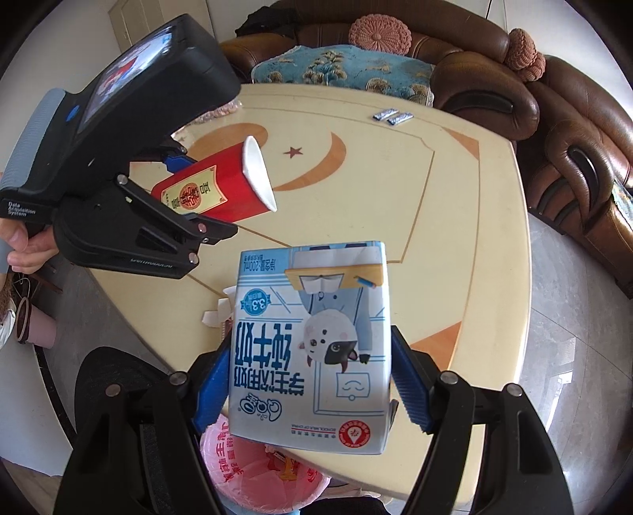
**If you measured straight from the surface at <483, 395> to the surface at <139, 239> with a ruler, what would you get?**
16.2 cm

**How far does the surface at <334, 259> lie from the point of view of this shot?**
9.4 cm

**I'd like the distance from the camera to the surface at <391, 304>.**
26.9 cm

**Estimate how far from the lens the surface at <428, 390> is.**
6.7 cm

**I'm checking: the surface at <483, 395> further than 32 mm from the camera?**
yes

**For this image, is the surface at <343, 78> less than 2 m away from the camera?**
yes

